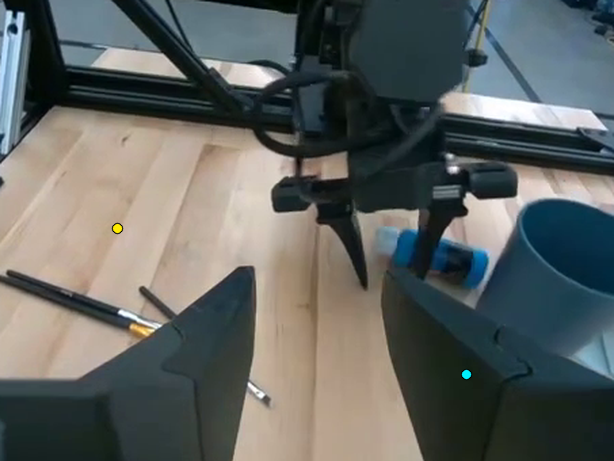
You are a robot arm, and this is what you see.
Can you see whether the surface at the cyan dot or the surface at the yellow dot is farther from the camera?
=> surface at the yellow dot
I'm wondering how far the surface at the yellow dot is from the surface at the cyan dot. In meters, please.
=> 0.381
